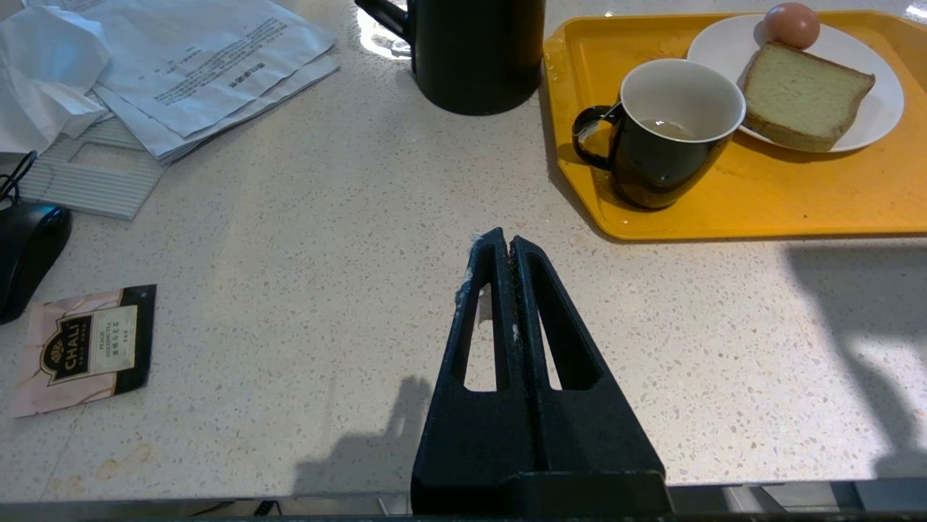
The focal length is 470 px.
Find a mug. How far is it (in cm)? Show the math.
Position in the image: (677, 113)
Edges: (621, 84), (707, 171)
Apparent size = √((707 - 621)² + (171 - 84)²) = 122 px
True size ≈ 9.3 cm
Distance = focal length × true size / apparent size = 470 × 9.3 / 122 = 35.8 cm
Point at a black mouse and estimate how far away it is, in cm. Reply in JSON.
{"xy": [33, 223], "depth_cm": 39.1}
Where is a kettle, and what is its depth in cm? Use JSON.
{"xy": [474, 38], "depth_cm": 40.7}
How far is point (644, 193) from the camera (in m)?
0.38
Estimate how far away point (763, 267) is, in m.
0.38
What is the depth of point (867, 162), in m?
0.43
